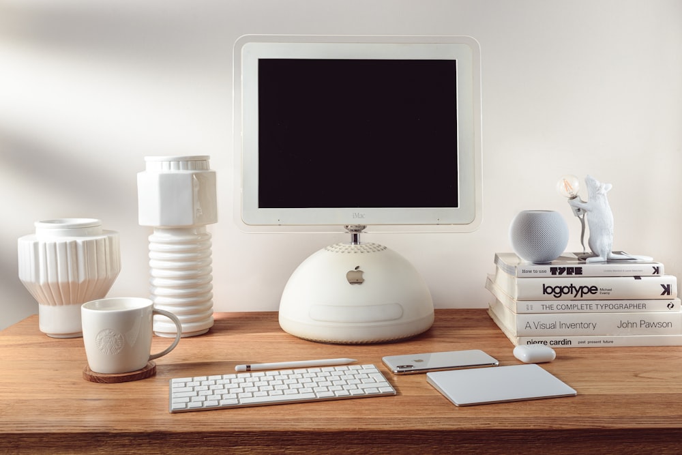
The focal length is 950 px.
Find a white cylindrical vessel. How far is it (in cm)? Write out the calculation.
Location: (179, 240)
Opposite edges: (174, 157), (185, 335)
Span in the image = √((185 − 174)² + (335 − 157)²) = 178 px
Real span ≈ 28.2 cm
Distance from the camera = focal length × real span / span in the image = 950 × 28.2 / 178 = 150.5 cm
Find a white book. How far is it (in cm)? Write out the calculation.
Location: (587, 288)
Opposite edges: (496, 284), (676, 288)
Span in the image = √((676 − 496)² + (288 − 284)²) = 180 px
Real span ≈ 27.2 cm
Distance from the camera = focal length × real span / span in the image = 950 × 27.2 / 180 = 143.6 cm
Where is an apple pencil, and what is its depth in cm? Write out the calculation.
Location: (296, 364)
Opposite edges: (234, 368), (356, 360)
Span in the image = √((356 − 234)² + (368 − 360)²) = 122 px
Real span ≈ 17.2 cm
Distance from the camera = focal length × real span / span in the image = 950 × 17.2 / 122 = 133.9 cm
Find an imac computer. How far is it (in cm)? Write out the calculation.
Location: (357, 166)
Opposite edges: (357, 38), (357, 341)
Span in the image = 341 − 38 = 303 px
Real span ≈ 47.7 cm
Distance from the camera = focal length × real span / span in the image = 950 × 47.7 / 303 = 149.6 cm
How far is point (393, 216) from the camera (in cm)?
150.2
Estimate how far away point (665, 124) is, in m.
1.689
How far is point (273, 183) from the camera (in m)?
1.502
